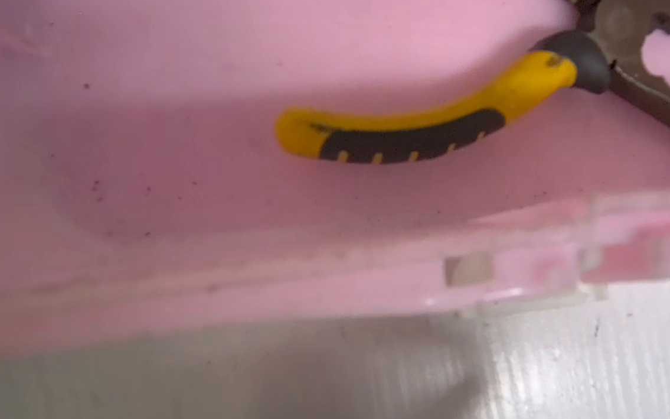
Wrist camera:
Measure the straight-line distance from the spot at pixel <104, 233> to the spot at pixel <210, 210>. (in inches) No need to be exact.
1 inch
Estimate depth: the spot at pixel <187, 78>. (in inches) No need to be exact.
5 inches
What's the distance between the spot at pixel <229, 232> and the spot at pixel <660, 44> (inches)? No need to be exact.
6 inches
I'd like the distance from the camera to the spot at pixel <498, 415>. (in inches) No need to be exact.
4 inches
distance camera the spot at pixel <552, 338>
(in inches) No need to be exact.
5 inches
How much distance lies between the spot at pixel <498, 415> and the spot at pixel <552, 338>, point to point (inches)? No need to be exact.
1 inch
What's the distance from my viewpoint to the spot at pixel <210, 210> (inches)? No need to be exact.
5 inches
